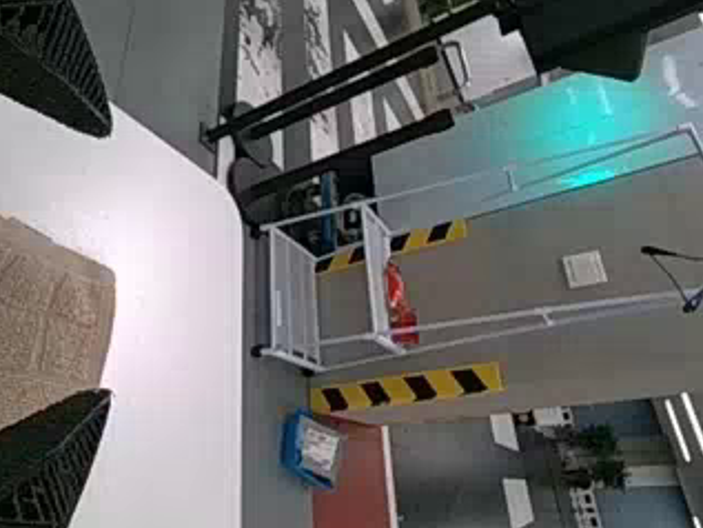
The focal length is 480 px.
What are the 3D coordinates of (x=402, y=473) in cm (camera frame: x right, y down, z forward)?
(29.9, 126.1, 292.8)

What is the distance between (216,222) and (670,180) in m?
1.920

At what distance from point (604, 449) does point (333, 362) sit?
41.277 ft

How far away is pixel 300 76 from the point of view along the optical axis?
9.625ft

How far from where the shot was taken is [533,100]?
226.5 cm

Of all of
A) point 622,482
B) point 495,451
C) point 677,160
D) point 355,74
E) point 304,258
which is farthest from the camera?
point 622,482

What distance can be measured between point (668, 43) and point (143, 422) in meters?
2.497

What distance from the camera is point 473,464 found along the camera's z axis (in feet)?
14.978

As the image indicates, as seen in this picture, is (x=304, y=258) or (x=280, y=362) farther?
(x=304, y=258)

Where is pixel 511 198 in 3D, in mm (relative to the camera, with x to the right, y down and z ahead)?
(660, -274, 2078)

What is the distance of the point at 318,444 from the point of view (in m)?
1.853

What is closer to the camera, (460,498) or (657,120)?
(657,120)

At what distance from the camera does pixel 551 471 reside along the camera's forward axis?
30.465 feet

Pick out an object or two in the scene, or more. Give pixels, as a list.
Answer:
- towel (1,320)

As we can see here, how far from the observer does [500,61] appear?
7.923 meters

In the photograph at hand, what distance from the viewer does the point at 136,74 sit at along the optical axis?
5.118 ft

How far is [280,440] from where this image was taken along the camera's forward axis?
6.057ft

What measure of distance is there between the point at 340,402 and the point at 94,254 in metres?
1.906
